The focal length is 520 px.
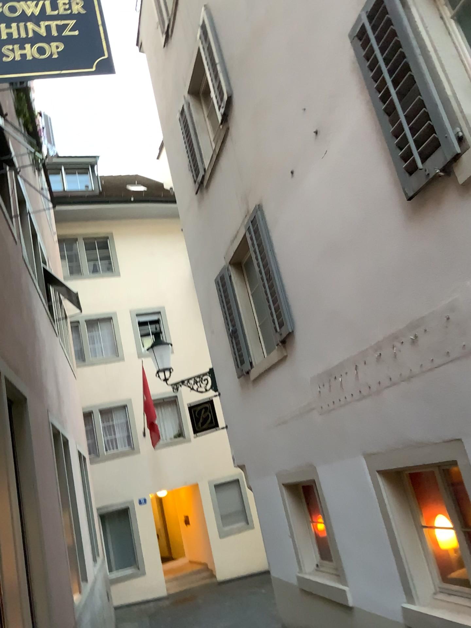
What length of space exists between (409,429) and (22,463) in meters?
2.97

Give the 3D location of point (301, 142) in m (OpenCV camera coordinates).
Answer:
(0.63, -1.53, 4.86)

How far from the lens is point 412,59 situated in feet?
10.5

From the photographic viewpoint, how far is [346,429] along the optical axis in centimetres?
472

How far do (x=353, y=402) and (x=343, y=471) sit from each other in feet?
2.43

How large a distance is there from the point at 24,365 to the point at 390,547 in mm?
3477

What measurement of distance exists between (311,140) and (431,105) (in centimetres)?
169

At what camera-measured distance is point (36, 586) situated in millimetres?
4320

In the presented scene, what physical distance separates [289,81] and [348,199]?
4.96ft

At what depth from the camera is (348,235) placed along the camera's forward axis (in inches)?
169

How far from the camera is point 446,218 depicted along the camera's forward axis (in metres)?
3.17

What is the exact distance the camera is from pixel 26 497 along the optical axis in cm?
416

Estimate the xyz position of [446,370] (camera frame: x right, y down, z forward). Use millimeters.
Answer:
(1382, 411, 3408)

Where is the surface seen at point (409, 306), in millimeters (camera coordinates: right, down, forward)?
(1225, -5, 3656)

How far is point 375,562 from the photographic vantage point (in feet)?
14.9

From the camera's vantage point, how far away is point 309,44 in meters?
4.46

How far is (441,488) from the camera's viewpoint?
153 inches
